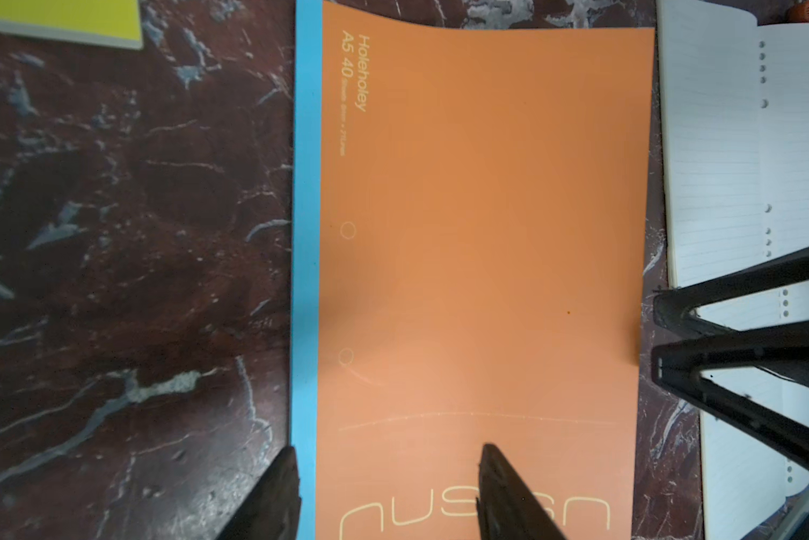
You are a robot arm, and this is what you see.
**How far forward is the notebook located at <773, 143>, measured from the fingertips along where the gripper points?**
271 mm more.

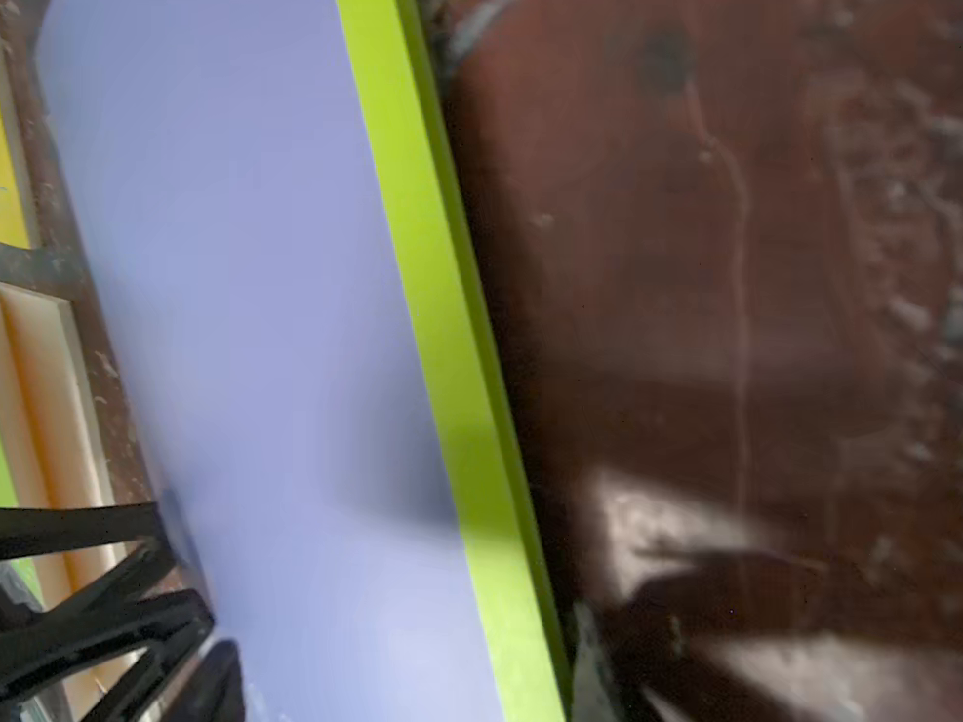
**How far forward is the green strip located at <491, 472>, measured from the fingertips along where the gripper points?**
15 mm more.

